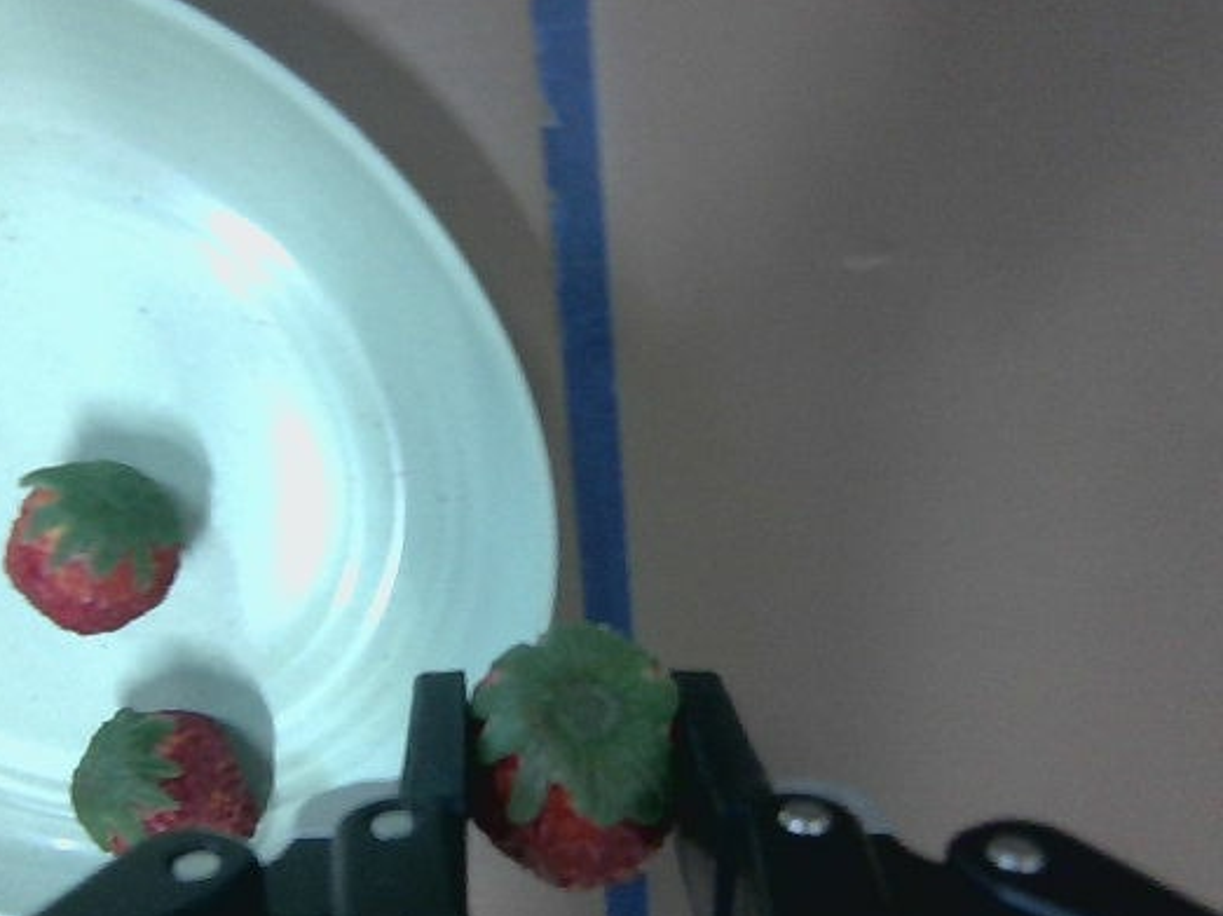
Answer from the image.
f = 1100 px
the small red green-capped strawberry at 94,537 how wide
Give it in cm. about 2.9 cm
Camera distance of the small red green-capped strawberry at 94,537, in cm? about 19.2 cm
